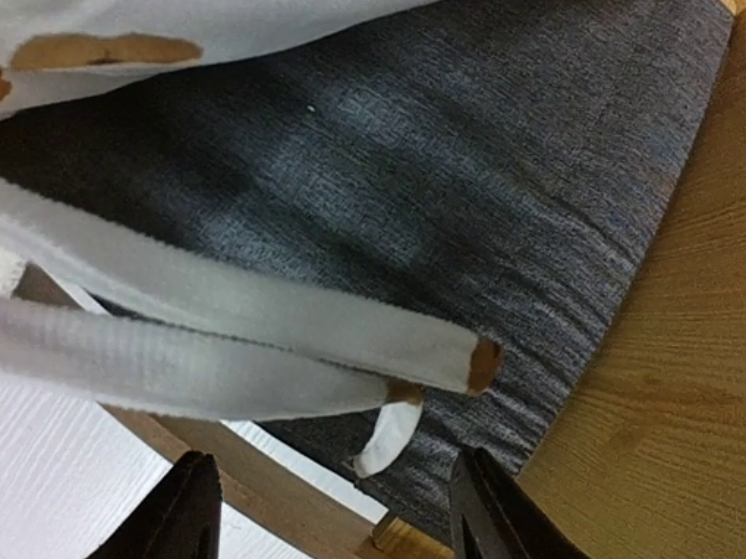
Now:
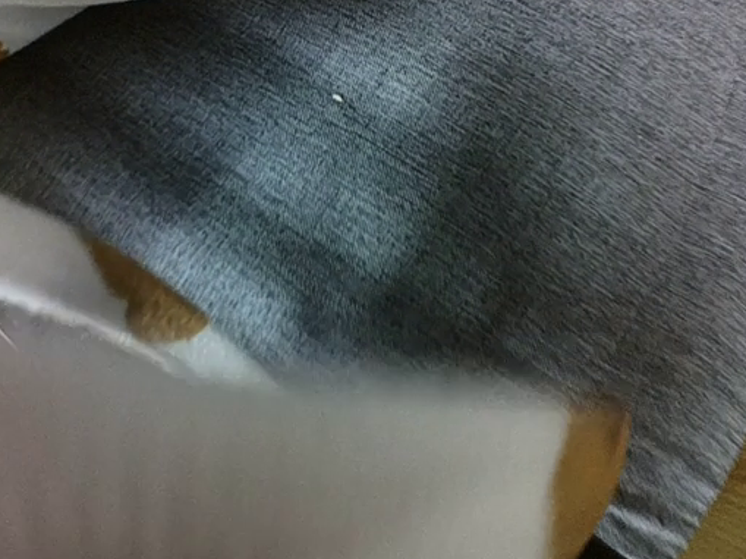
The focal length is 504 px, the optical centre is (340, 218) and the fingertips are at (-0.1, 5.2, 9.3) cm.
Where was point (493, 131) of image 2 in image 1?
[416, 136]
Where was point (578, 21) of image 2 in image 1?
[488, 57]
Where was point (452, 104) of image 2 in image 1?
[390, 117]
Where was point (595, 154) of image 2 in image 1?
[487, 155]
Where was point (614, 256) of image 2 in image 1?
[497, 223]
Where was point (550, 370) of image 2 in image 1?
[448, 296]
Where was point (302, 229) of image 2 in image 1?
[285, 198]
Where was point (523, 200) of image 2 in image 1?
[435, 183]
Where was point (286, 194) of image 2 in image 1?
[274, 174]
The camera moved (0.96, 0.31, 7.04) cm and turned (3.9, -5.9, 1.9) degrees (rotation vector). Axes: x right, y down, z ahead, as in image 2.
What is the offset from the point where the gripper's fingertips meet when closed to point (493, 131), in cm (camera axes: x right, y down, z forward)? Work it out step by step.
In image 1: (416, 136)
Lens distortion: small
Corrected for the turn = (416, 136) rotated by (-3.9, 5.9, -1.9) degrees = (467, 166)
Parallax in y = 166 - 131 = 35 px
Pixels from centre = 166 - 218 = -52 px
Depth = (focal length × move down - pixels from centre × move ahead) / parallax = (504 × 0.31 - (-52) × 7.04) / 35 = (156.24 - (-366.08)) / 35 = 522.32 / 35 = 14.9 cm
Right of the camera ≈ 4.7 cm
Down from the camera ≈ -2.7 cm
From the fingertips = (right, down, depth) - fingertips = (4.7, -2.7, 14.9) - (-0.1, 5.2, 9.3) = (4.8, -7.9, 5.6) cm
Would closing now pinch that exact spot? no
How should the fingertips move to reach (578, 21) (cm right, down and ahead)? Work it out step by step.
In image 1: (488, 57)
Lens distortion: too large to triangulate
Depth by eye ≈ 14.9 cm
Right of the camera ≈ 8.1 cm
Down from the camera ≈ -6.7 cm
From the fingertips = (right, down, depth) - fingertips = (8.1, -6.7, 14.9) - (-0.1, 5.2, 9.3) = (8.2, -11.9, 5.6) cm
Would closing now pinch that exact spot? no
